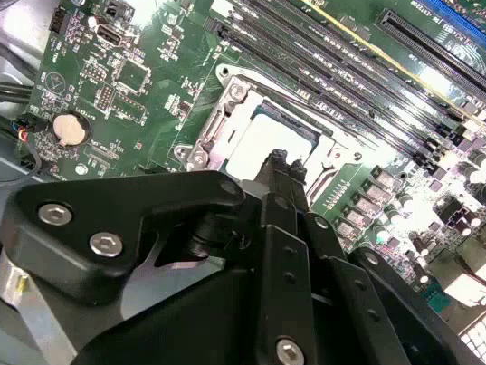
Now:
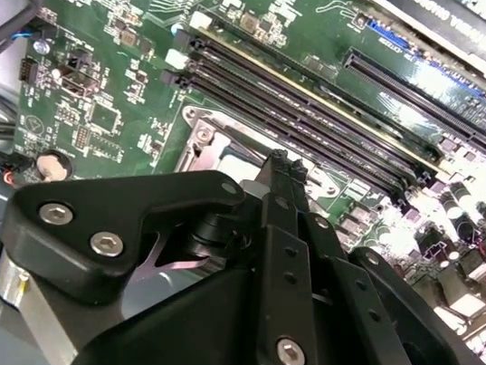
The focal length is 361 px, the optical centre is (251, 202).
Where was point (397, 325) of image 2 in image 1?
on the gripper
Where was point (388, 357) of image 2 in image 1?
on the gripper
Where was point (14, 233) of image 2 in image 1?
on the gripper
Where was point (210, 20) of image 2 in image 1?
out of view
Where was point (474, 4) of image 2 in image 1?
out of view
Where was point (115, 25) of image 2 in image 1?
out of view
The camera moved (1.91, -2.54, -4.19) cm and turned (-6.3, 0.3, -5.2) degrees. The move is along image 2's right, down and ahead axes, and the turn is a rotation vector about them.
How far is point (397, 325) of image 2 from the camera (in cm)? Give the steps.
Same point in image 1: it moves with the camera, so can't triangulate
Depth by eye ≈ 10.0 cm
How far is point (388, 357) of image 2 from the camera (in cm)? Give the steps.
Same point in image 1: it moves with the camera, so can't triangulate
Depth by eye ≈ 7.1 cm
